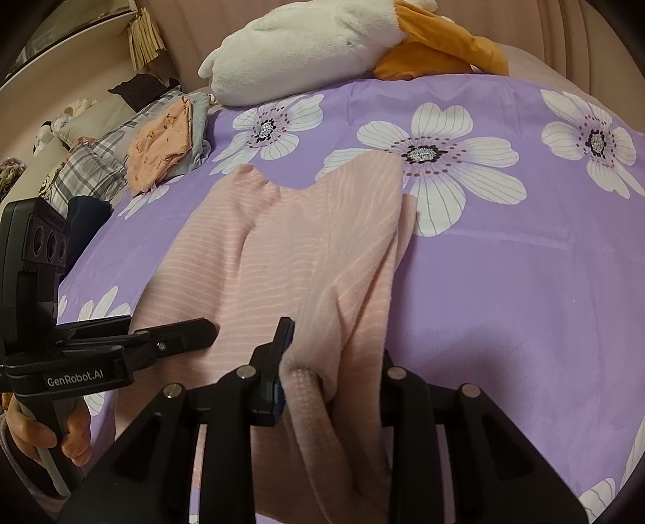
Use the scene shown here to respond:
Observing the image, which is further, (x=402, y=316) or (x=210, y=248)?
(x=210, y=248)

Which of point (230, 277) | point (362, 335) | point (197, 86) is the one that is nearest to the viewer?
point (362, 335)

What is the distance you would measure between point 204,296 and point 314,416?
11.6 centimetres

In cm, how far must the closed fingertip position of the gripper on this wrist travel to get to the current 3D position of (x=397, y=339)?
4.2

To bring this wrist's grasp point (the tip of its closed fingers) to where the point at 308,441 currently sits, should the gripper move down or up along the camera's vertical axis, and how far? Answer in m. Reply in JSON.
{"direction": "down", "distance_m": 0.021}

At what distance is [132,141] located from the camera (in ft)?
1.505

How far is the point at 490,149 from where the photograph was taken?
0.738 feet

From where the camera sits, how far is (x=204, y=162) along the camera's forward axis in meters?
0.466

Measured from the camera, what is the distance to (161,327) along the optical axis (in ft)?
0.384

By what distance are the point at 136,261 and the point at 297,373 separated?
336mm

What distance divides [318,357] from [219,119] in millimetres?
602

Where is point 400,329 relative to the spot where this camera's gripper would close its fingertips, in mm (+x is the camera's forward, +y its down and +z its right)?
(7, 2, 44)

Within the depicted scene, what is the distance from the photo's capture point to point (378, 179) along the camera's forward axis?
14.6 centimetres

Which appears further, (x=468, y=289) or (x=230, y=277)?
(x=230, y=277)

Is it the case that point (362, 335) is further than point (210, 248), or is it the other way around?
point (210, 248)

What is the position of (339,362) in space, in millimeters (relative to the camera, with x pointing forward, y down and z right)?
(85, 36, 6)

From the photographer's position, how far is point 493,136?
0.788 feet

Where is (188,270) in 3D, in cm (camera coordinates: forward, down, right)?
(15.3, 0.4, -9.4)

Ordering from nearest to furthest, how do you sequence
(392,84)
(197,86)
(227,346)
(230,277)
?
(227,346) → (230,277) → (392,84) → (197,86)

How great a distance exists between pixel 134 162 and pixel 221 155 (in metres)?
0.292

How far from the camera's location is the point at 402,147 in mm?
268

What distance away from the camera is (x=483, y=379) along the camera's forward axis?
102 millimetres

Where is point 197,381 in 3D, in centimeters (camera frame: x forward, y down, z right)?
(12.5, 7.2, -7.7)

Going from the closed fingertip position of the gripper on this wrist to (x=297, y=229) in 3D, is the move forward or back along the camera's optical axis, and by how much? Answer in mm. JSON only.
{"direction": "forward", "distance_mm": 39}

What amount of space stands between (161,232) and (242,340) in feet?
0.917

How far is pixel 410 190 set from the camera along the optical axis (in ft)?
0.689

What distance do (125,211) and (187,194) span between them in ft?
0.928
